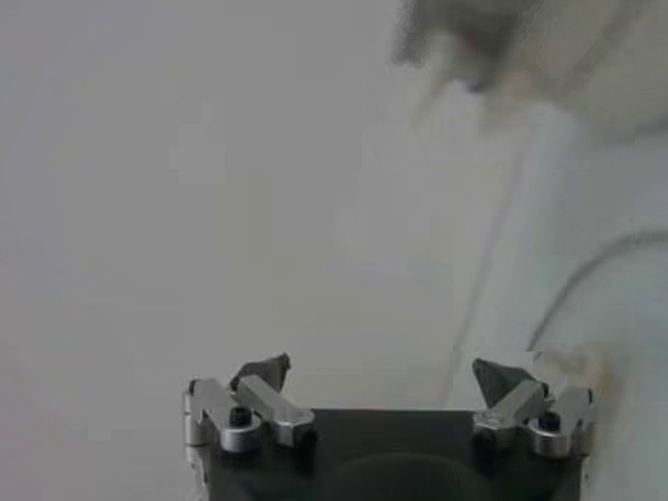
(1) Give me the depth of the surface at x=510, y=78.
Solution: That's 0.322 m.
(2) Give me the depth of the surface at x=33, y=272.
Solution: That's 0.743 m.
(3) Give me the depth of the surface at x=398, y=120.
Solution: That's 0.703 m.
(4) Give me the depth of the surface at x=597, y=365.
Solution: That's 0.349 m.
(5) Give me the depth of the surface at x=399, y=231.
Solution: That's 0.706 m.
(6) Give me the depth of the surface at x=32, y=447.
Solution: That's 0.756 m.
